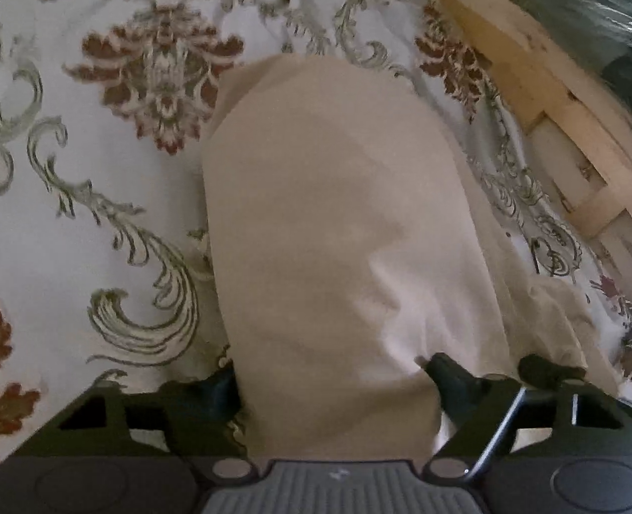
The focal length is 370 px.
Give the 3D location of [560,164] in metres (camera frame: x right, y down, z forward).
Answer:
(0.372, -0.147, 0.467)

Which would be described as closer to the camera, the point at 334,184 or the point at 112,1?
the point at 334,184

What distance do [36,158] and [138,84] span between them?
0.356 feet

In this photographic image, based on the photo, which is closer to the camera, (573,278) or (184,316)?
(184,316)

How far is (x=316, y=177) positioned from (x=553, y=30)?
1.816 ft

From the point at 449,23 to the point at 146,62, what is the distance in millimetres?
452

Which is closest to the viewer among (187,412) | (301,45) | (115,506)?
(115,506)

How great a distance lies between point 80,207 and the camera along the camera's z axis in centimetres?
18.8

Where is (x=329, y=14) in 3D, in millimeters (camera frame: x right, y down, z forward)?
(12, -309, 401)

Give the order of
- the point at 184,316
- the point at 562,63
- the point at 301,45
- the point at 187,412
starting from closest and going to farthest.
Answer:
1. the point at 187,412
2. the point at 184,316
3. the point at 301,45
4. the point at 562,63

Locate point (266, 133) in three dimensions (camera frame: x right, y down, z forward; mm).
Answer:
(-23, -57, 166)

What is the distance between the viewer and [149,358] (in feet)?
0.528

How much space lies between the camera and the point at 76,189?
191mm

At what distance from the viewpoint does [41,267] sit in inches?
6.15

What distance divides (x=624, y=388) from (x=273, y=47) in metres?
0.481

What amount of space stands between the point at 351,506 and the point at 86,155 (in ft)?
0.809

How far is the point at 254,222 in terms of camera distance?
0.152 meters

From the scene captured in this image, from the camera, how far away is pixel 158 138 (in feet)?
0.802

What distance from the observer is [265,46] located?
0.330 metres

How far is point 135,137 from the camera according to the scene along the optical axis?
234mm

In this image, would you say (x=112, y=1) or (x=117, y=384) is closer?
(x=117, y=384)

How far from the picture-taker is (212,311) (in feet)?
0.645

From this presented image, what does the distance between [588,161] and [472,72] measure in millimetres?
223
